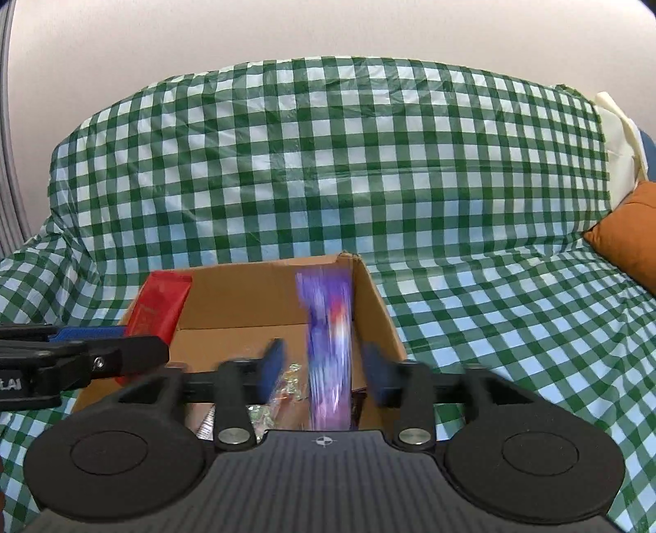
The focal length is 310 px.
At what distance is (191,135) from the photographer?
1.690 feet

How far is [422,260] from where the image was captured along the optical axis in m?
0.602

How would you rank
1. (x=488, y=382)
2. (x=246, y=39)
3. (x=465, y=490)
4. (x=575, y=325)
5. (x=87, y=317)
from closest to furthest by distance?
(x=465, y=490)
(x=488, y=382)
(x=575, y=325)
(x=87, y=317)
(x=246, y=39)

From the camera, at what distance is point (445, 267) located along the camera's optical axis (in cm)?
56.9

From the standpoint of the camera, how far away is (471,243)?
1.976ft

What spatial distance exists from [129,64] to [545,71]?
1190 mm

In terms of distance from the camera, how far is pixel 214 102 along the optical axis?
1.634 feet

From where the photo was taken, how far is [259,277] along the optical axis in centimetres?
39.6

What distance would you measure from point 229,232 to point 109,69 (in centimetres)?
62.6

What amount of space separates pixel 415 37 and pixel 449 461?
842 millimetres

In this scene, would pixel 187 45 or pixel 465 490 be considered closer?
pixel 465 490

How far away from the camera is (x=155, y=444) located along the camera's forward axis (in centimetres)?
4.8

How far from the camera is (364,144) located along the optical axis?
1.797 ft

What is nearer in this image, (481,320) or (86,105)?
(481,320)

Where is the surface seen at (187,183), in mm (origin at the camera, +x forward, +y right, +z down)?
(539, -266, -178)

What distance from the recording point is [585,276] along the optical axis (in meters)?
0.498

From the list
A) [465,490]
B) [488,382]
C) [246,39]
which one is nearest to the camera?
[465,490]

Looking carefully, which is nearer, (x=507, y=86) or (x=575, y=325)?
(x=575, y=325)

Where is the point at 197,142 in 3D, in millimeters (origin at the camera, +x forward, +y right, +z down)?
(520, -246, -257)

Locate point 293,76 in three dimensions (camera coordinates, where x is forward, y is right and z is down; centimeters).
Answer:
(50.4, -5.9, -38.5)

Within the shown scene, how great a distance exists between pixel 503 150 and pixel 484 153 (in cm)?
5.8

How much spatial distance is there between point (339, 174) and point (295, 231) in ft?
0.449

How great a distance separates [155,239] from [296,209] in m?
0.297
